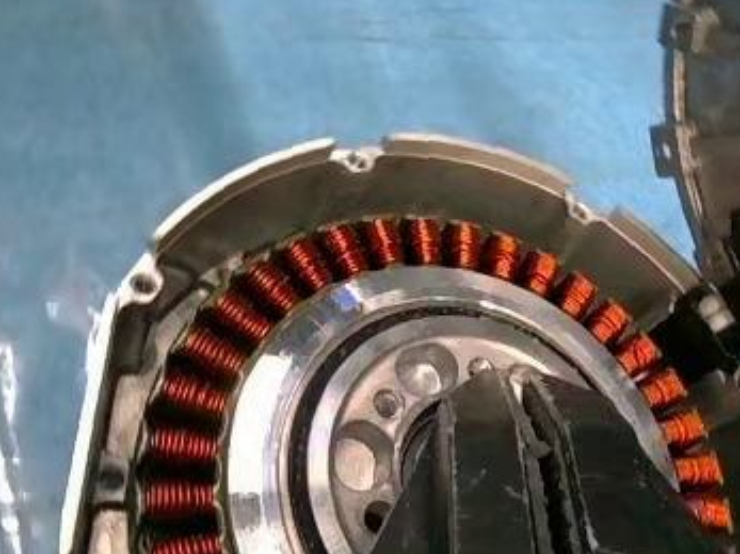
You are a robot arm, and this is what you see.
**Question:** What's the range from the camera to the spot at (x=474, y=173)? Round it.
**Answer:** 11 cm.

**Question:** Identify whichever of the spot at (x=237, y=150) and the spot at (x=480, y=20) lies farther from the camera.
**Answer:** The spot at (x=480, y=20).

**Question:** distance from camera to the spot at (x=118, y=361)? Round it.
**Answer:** 10 cm.

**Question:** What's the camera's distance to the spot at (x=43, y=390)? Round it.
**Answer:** 12 cm.

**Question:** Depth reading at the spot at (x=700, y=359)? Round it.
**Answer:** 11 cm.

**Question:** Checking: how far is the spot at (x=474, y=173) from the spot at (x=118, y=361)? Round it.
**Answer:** 5 cm.

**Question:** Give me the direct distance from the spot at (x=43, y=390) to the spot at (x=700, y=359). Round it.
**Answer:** 9 cm.

